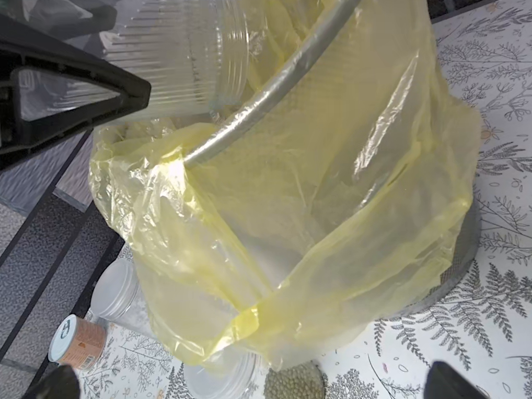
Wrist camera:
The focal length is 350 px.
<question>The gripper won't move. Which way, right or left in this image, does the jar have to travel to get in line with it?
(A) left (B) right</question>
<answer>B</answer>
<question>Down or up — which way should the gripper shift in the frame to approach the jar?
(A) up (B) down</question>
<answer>A</answer>
